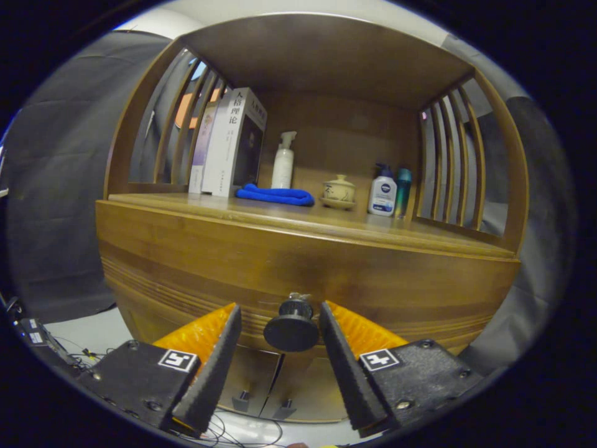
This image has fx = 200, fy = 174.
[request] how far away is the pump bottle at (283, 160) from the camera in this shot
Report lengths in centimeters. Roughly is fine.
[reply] 45 centimeters
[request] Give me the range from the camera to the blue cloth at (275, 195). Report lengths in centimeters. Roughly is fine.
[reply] 35 centimeters
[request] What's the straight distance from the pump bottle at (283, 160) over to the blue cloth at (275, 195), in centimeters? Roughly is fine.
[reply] 15 centimeters
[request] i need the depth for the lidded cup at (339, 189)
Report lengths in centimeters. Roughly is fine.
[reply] 41 centimeters
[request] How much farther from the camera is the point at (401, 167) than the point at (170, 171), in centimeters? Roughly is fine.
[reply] 13 centimeters
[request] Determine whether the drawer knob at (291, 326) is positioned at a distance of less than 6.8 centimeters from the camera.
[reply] No
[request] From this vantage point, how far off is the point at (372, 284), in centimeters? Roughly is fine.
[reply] 14 centimeters
